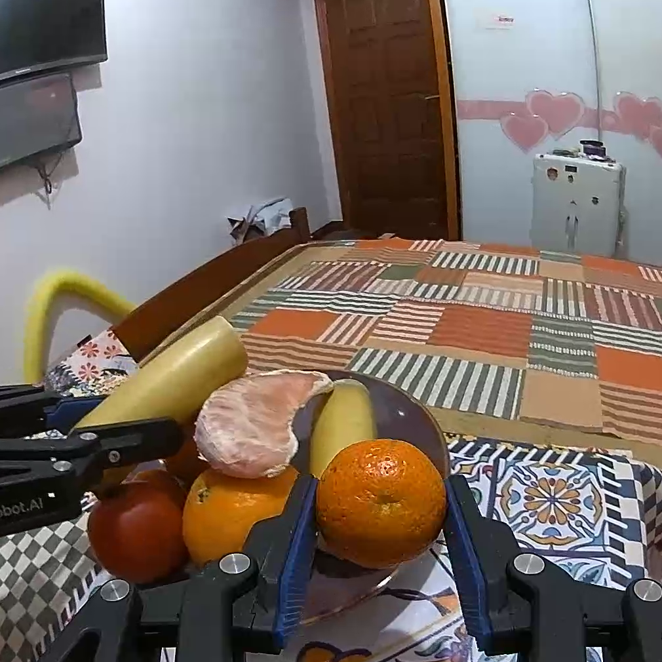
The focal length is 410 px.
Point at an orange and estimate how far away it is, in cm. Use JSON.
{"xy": [381, 499], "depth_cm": 10.0}
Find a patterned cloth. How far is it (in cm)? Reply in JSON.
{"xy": [558, 499], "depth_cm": 20.4}
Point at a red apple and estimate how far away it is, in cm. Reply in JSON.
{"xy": [139, 532], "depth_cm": 14.3}
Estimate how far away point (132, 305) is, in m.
1.328
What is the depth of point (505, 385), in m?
0.594
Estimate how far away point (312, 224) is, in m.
2.559
